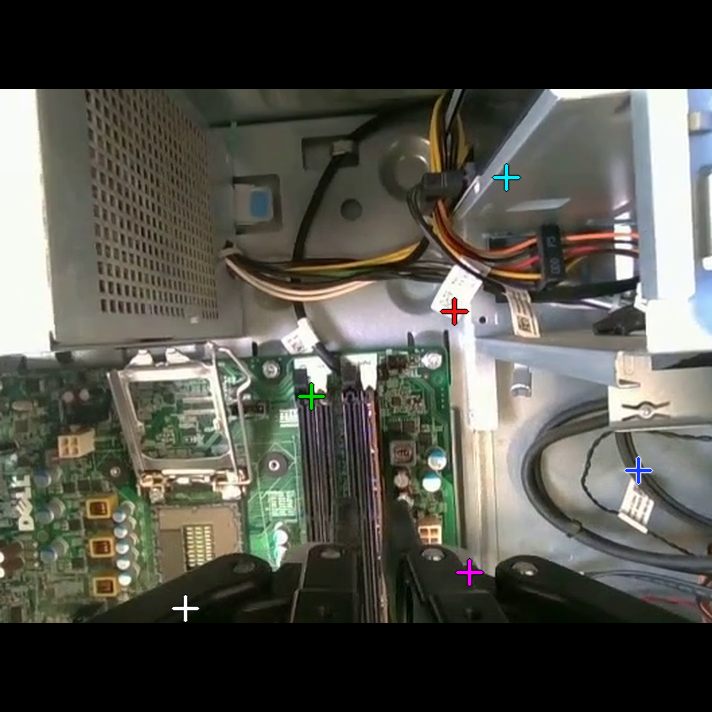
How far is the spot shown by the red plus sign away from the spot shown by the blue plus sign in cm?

The spot shown by the red plus sign and the spot shown by the blue plus sign sit about 9.8 centimetres from each other.

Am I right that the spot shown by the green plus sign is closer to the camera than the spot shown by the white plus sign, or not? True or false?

False

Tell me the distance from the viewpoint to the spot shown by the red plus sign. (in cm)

Relative to the camera, the spot shown by the red plus sign sits at a depth of 21.4 centimetres.

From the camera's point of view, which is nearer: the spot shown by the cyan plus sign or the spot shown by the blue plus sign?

The spot shown by the cyan plus sign and the spot shown by the blue plus sign differ in depth, and the closer of them is the spot shown by the cyan plus sign.

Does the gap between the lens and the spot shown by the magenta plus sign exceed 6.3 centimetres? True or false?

True

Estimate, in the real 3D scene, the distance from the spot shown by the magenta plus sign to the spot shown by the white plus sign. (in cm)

Measured in 3D, the distance from the spot shown by the magenta plus sign to the spot shown by the white plus sign is 5.7 centimetres.

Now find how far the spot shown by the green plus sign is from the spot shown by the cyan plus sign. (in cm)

The distance separating the spot shown by the cyan plus sign and the spot shown by the green plus sign is roughly 12.2 centimetres.

